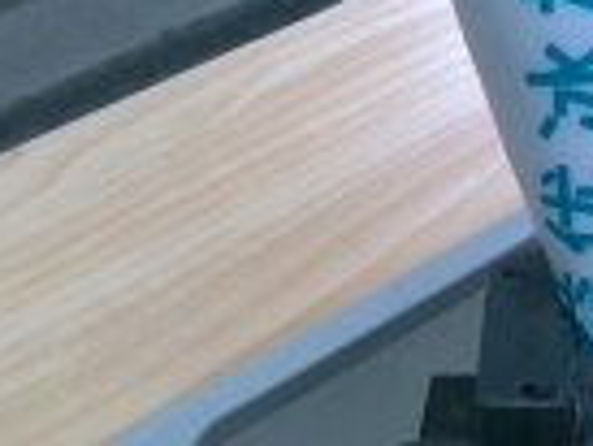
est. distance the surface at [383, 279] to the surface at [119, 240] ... 8.6 cm
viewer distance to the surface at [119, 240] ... 31.3 cm
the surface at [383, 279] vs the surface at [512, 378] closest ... the surface at [512, 378]
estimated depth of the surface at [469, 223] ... 28.6 cm
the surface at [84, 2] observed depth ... 147.9 cm
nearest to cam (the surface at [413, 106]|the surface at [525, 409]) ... the surface at [525, 409]
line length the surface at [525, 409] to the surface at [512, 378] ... 0.4 cm
